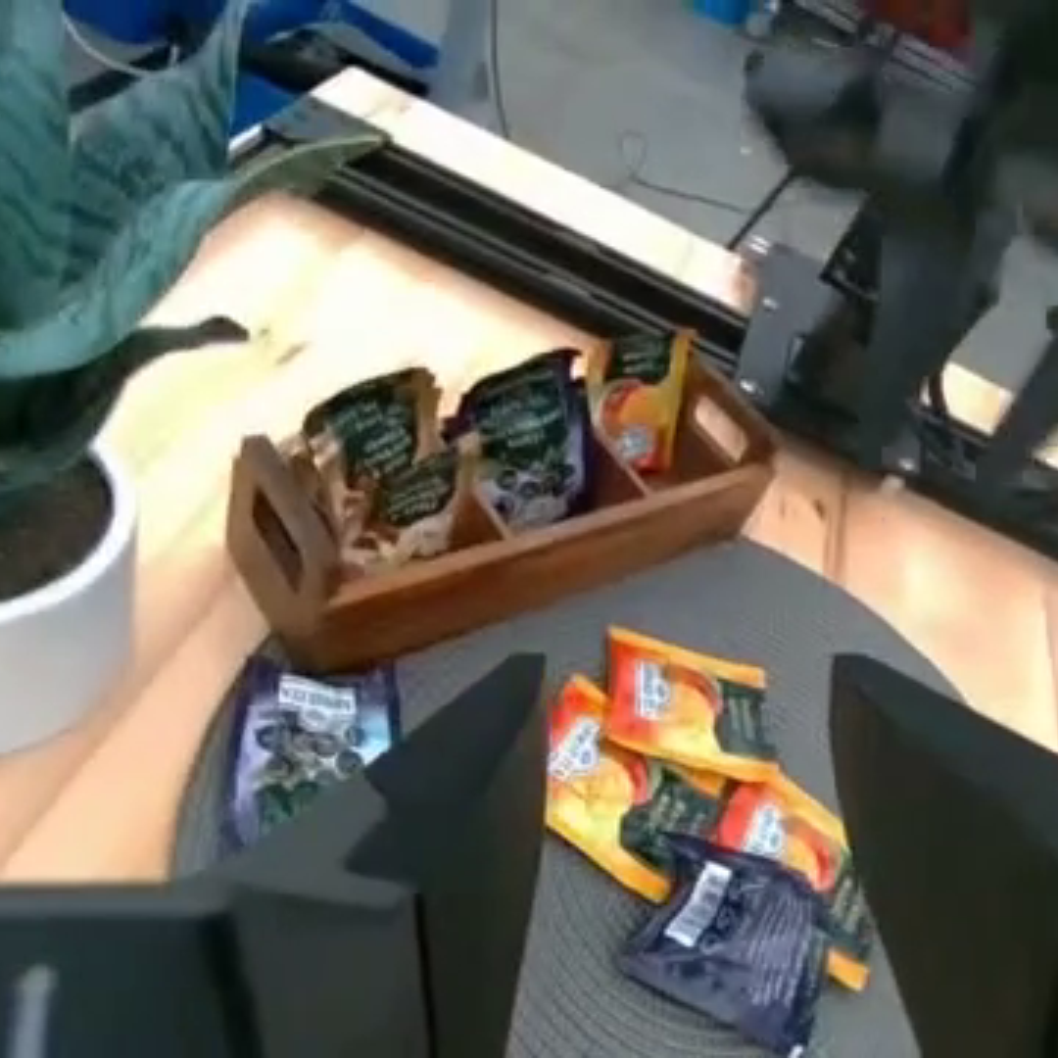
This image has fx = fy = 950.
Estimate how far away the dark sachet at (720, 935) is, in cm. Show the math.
Real span ≈ 6.6 cm
Opposite edges: (657, 910), (820, 976)
Span in the image = √((820 − 657)² + (976 − 910)²) = 176 px
Distance from the camera = focal length × real span / span in the image = 950 × 6.6 / 176 = 35.6 cm
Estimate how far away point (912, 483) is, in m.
0.59
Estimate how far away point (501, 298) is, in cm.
57.3
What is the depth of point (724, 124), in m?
3.21
